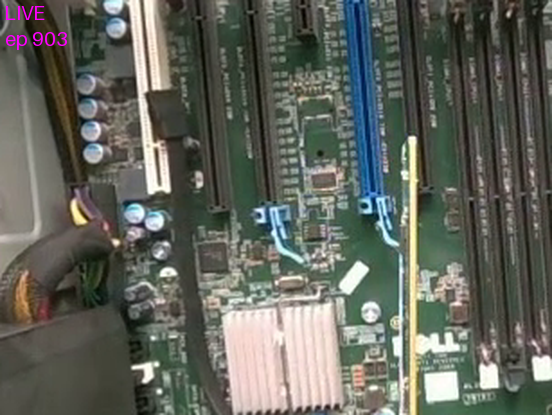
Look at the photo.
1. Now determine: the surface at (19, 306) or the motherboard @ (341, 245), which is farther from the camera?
The motherboard @ (341, 245) lies farther out.
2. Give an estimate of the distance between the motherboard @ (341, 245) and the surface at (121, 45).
Estimated: 118 millimeters.
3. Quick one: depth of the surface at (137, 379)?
It's about 292 millimeters away.
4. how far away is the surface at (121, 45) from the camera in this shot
Its depth is about 296 millimeters.
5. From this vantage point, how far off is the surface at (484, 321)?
Roughly 271 millimeters from the viewpoint.
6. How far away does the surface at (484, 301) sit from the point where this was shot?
271 millimeters or so.
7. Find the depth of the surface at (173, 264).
I'd estimate 296 millimeters.
